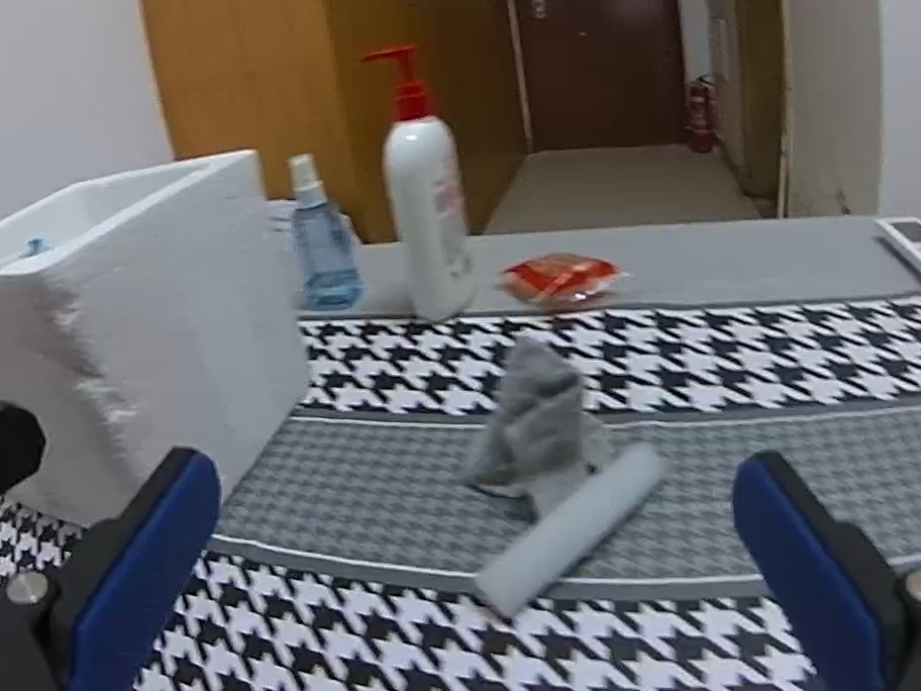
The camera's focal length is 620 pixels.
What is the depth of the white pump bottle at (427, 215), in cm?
44.9
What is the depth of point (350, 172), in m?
1.580
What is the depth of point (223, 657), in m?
0.210
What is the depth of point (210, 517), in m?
0.103
